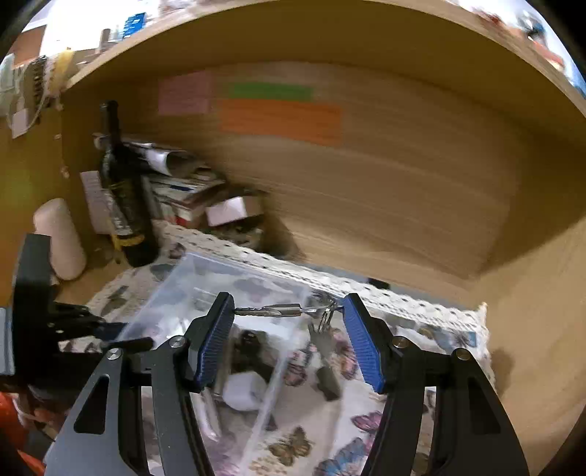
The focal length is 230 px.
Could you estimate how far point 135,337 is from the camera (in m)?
0.185

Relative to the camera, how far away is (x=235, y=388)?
0.594 feet

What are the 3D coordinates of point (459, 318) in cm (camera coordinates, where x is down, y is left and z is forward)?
(12.2, -27.9, 27.3)

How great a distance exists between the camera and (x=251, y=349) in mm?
235

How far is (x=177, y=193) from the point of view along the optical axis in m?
0.316

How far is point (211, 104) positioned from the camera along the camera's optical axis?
1.093 ft

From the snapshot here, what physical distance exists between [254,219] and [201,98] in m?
0.252

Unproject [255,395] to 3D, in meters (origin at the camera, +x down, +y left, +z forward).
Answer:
(0.141, 0.030, 0.175)

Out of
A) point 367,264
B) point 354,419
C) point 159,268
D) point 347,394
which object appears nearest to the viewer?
point 354,419

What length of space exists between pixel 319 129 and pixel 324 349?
305 mm

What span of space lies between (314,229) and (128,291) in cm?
33.7

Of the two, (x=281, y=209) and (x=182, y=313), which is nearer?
(x=182, y=313)

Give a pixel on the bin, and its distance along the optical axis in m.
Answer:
(220, 278), 0.328 m

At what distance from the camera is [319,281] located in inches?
13.28

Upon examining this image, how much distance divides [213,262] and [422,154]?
0.326m

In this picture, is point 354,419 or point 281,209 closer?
point 354,419

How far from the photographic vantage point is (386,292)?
31.5 cm

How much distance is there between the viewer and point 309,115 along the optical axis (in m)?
0.297
